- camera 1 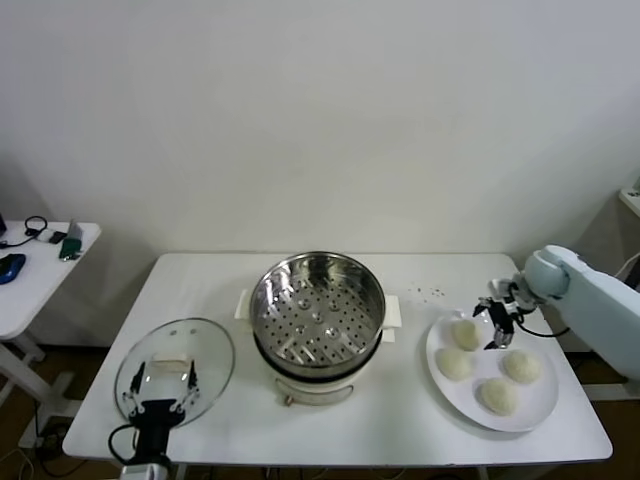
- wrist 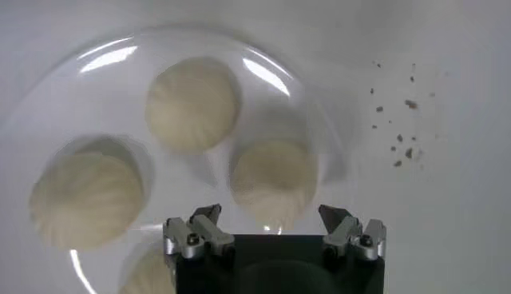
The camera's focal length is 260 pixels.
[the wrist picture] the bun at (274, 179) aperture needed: 86 mm.
